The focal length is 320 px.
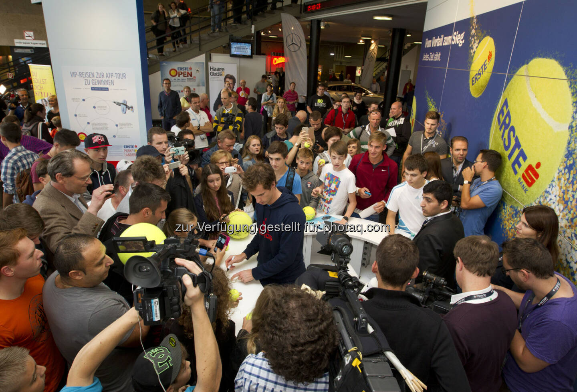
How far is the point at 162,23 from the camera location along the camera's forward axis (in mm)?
10156

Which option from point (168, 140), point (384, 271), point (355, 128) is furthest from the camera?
point (355, 128)

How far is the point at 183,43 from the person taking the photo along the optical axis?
11.0 m

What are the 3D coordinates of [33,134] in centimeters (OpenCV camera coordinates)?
(-452, -109, 572)

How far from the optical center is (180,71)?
9.76 metres

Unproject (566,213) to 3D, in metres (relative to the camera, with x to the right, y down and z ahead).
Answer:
(2.09, 0.13, 2.43)

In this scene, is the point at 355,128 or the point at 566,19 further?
the point at 355,128

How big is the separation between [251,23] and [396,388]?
40.7 ft

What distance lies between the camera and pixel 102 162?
3.59m

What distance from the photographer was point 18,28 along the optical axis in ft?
41.7

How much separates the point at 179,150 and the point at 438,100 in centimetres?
436

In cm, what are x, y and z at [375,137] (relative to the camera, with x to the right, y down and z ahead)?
(104, -70, 386)

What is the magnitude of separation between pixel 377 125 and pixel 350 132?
1.97 feet

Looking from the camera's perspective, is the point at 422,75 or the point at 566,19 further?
the point at 422,75

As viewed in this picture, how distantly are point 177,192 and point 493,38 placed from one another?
397 cm

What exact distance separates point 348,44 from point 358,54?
3.45 ft

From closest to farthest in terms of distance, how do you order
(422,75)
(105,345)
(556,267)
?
(105,345)
(556,267)
(422,75)

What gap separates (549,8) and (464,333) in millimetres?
2987

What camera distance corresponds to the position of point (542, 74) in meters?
2.85

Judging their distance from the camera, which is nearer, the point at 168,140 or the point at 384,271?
the point at 384,271

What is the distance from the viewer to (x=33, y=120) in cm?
578

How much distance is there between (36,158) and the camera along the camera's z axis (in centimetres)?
404

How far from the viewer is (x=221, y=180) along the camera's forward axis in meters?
3.29
